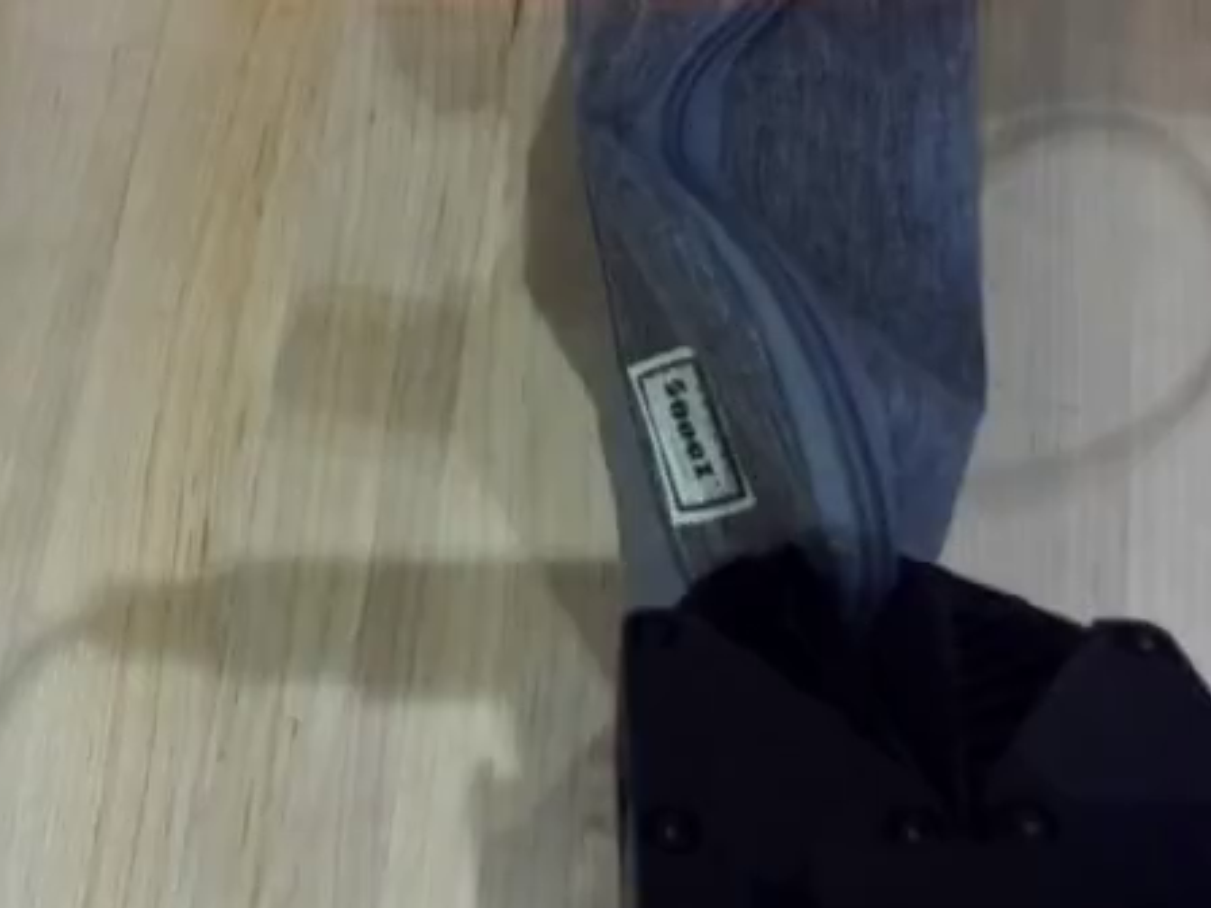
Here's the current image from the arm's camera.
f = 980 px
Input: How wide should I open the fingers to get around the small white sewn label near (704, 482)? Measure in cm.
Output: Something like 1.3 cm.
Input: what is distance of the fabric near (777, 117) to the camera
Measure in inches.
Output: The camera is 7.7 in from the fabric near (777, 117).
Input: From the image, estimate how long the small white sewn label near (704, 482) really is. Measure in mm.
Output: Roughly 33 mm at its longest.
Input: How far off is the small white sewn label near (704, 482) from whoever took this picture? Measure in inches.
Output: 7.1 in, roughly.
